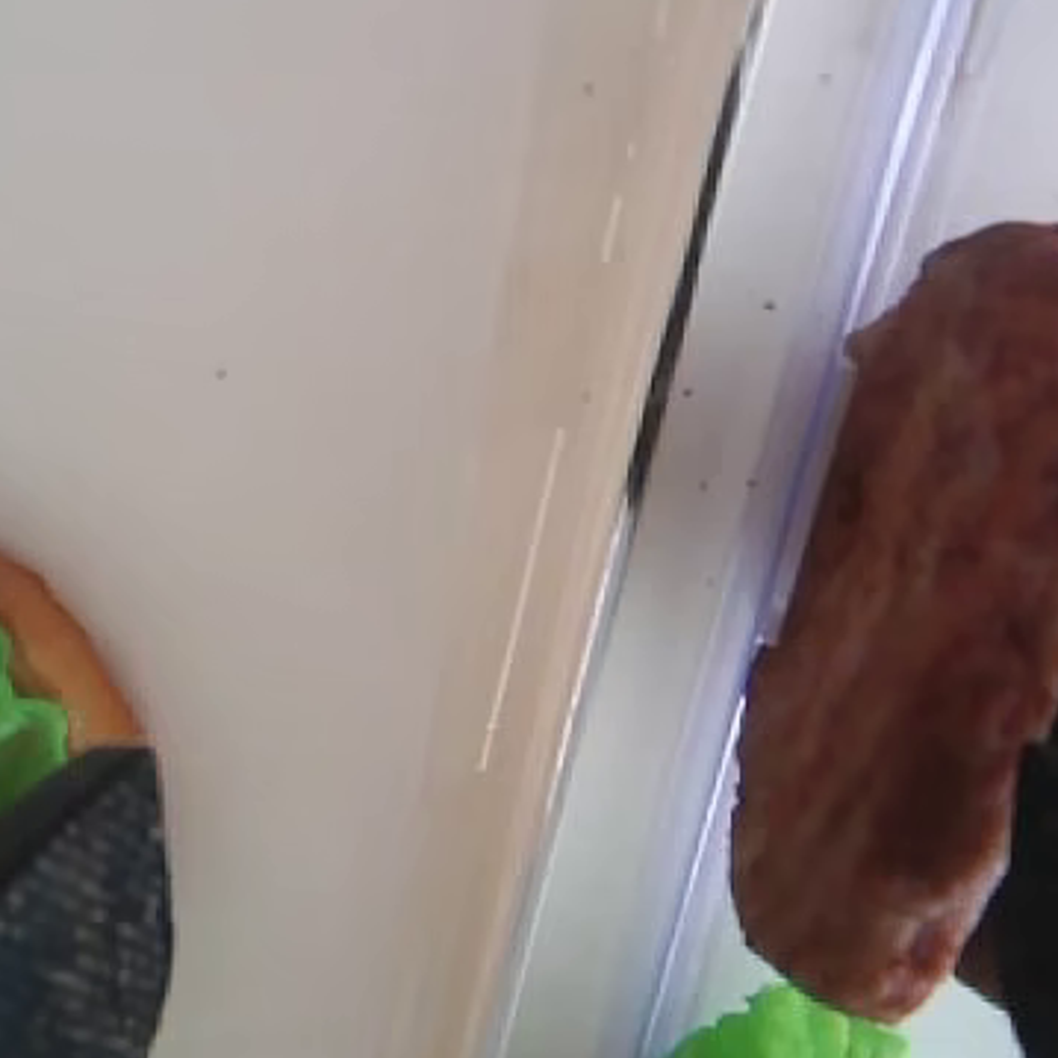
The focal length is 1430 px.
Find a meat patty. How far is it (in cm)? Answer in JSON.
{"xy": [923, 652], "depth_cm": 13.1}
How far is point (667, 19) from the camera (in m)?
0.196
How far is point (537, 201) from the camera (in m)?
0.204
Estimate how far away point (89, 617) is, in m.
0.226
